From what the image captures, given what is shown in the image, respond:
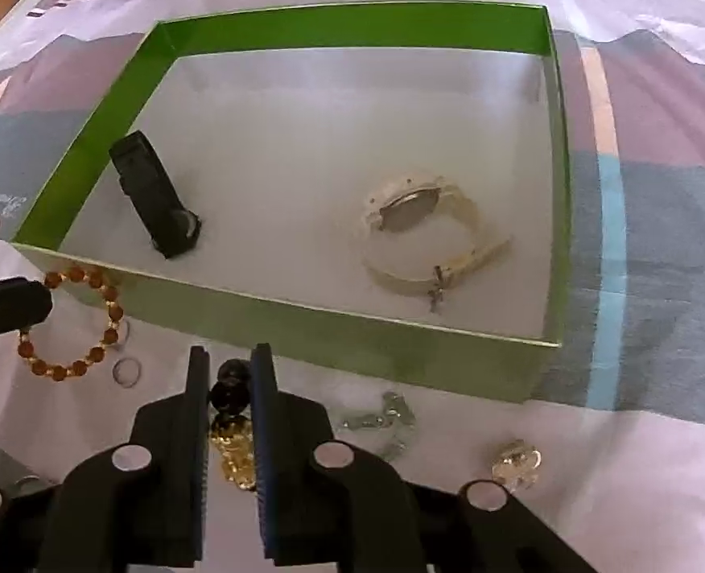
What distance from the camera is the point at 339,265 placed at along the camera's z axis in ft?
0.88

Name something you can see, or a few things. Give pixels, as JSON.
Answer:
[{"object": "black-and-gold bead bracelet", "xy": [230, 428]}, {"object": "bedspread", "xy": [683, 275]}]

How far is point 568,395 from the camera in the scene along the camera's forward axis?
0.708 feet

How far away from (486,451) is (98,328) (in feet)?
0.75

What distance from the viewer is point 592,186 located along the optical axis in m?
0.27

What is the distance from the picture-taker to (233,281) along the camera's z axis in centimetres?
27.6

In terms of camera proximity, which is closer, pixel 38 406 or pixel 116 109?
pixel 38 406

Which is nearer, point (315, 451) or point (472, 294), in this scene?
point (315, 451)

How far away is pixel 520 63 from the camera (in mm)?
280

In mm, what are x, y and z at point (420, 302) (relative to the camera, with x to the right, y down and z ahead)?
(35, 9, 251)

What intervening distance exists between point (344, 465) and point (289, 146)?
27.2 centimetres

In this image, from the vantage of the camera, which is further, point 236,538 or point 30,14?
point 30,14

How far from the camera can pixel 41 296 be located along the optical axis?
180 millimetres

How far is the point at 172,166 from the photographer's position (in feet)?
1.08

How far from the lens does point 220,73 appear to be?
344 millimetres

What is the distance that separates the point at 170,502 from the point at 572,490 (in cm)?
18.7

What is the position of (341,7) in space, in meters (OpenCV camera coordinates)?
(0.001, -0.171, 0.274)

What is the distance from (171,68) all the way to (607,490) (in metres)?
0.39
